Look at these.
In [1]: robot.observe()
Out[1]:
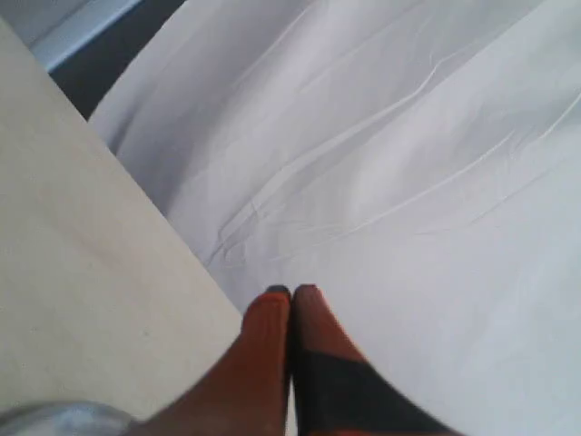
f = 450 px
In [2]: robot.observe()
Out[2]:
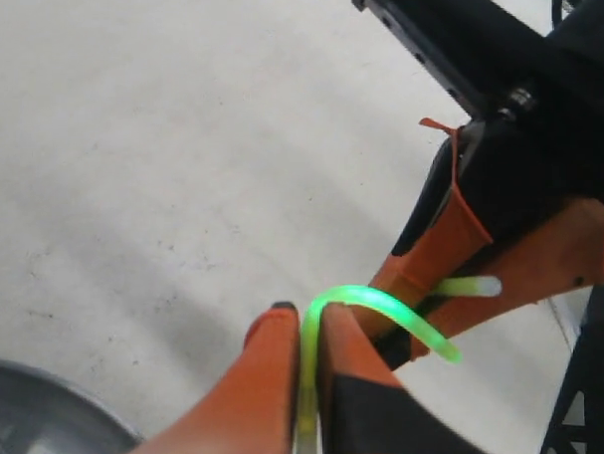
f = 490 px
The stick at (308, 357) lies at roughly 0.105 m from the camera.
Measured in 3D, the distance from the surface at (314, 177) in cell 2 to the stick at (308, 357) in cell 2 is 0.281 m.
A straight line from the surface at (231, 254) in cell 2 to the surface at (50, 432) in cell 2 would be 0.136 m long.
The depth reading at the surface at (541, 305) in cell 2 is 0.429 m.
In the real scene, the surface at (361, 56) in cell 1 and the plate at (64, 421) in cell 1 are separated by 0.624 m, point to point.
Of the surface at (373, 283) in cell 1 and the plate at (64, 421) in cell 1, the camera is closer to the plate at (64, 421) in cell 1.
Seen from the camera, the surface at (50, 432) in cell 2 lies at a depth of 0.225 m.
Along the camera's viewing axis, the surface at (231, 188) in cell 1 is 0.763 m out.
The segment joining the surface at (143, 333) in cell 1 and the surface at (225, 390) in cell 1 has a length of 0.421 m.
